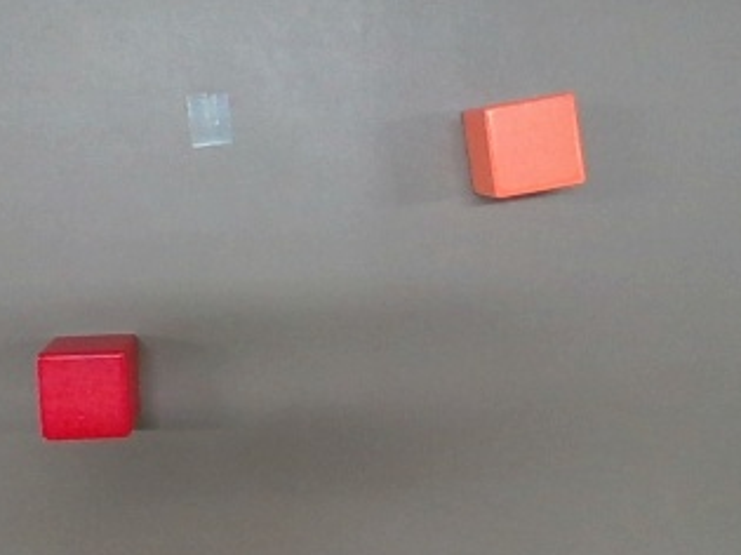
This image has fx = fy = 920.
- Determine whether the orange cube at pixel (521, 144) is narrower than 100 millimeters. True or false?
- true
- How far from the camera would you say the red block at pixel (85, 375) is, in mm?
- 472 millimeters
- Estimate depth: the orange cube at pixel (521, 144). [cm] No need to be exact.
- 49 centimeters
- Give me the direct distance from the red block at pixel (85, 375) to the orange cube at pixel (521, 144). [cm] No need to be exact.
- 26 centimeters
